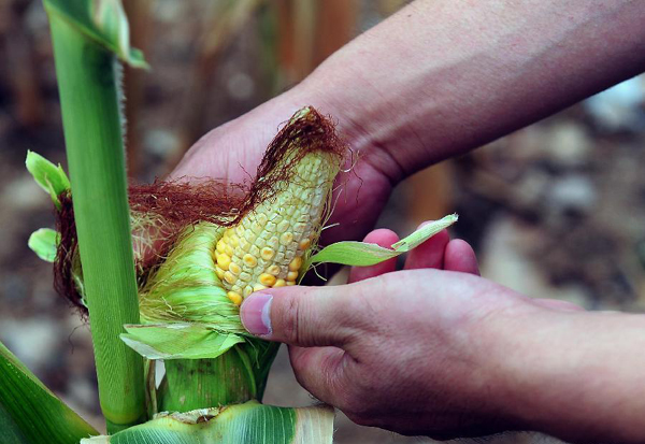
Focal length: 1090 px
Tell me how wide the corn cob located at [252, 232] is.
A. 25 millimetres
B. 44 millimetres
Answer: B
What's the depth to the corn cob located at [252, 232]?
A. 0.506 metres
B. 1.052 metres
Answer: A
